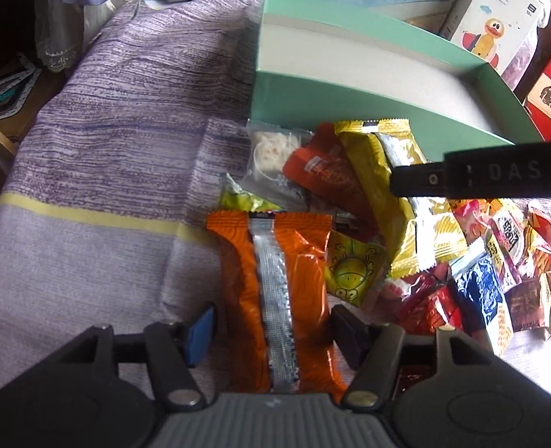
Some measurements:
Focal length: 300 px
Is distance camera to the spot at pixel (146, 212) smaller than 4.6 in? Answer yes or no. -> No
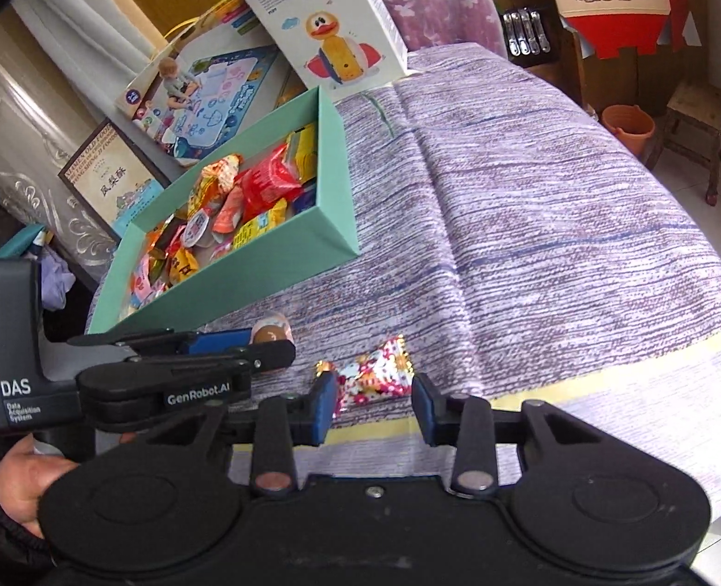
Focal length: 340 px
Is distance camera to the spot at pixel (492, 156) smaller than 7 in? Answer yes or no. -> No
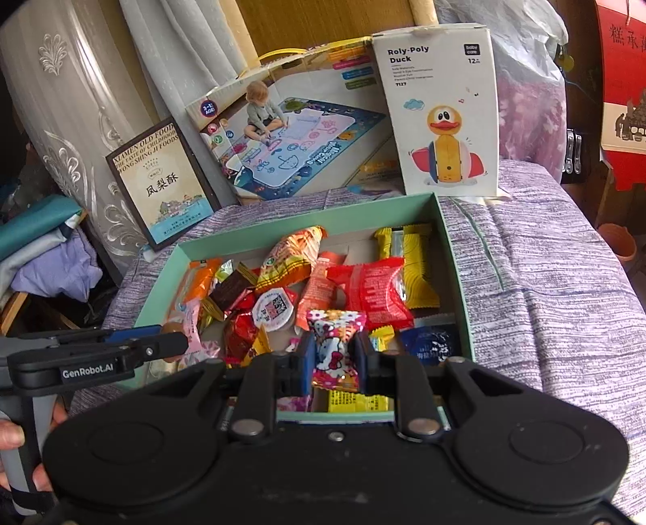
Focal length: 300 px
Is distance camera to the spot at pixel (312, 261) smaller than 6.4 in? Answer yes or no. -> No
